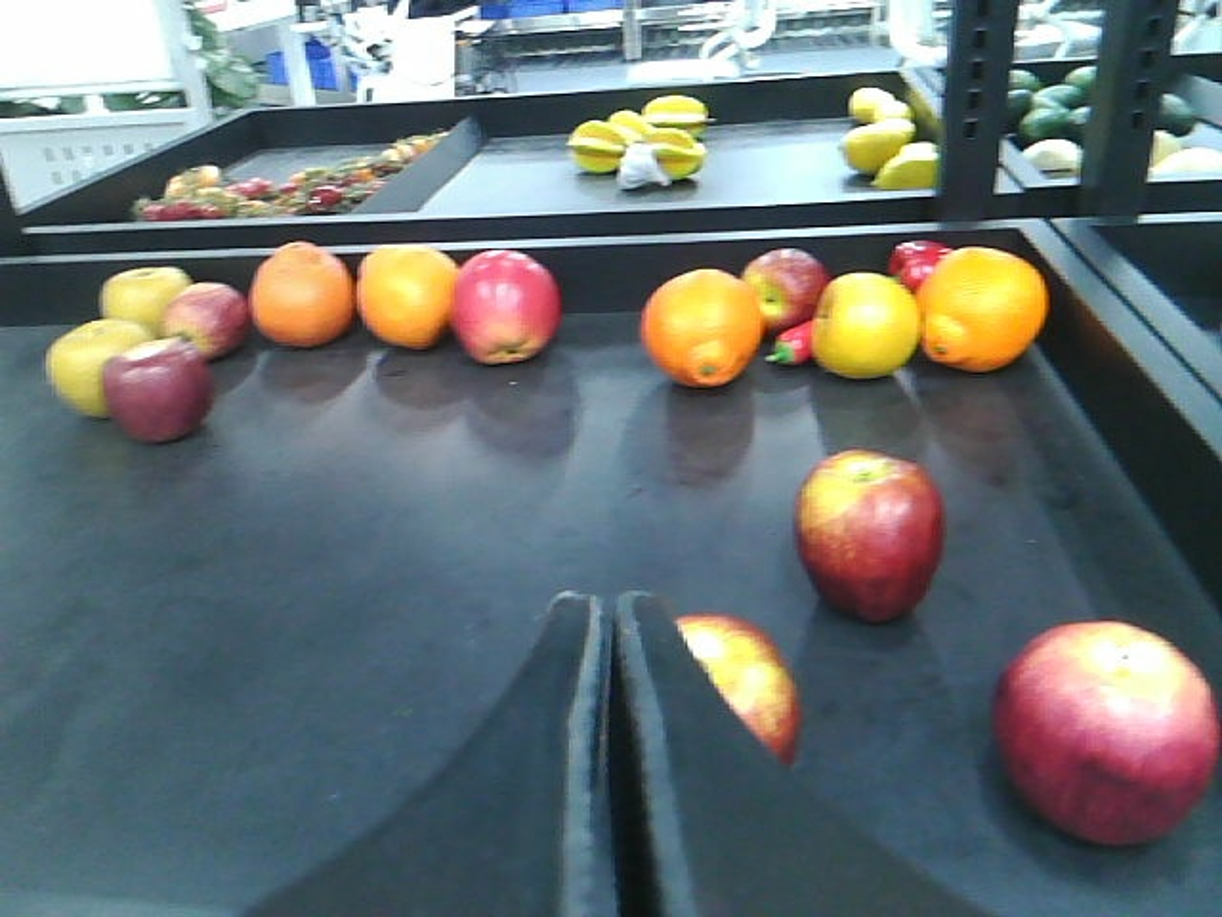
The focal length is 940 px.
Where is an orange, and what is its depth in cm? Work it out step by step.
Pixel: (982, 300)
Edges: (923, 309), (1047, 309)
Size in the image = 1047 − 923 = 124 px
Real size ≈ 9.1 cm
Depth = focal length × real size ÷ size in the image = 940 × 9.1 ÷ 124 = 69.0 cm
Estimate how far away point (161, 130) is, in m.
1.683
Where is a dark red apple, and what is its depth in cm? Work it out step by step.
Pixel: (159, 386)
Edges: (144, 342), (176, 438)
Size in the image = √((176 − 144)² + (438 − 342)²) = 101 px
Real size ≈ 8.0 cm
Depth = focal length × real size ÷ size in the image = 940 × 8.0 ÷ 101 = 74.5 cm
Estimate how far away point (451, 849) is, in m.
0.065
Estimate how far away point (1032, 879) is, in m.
0.367
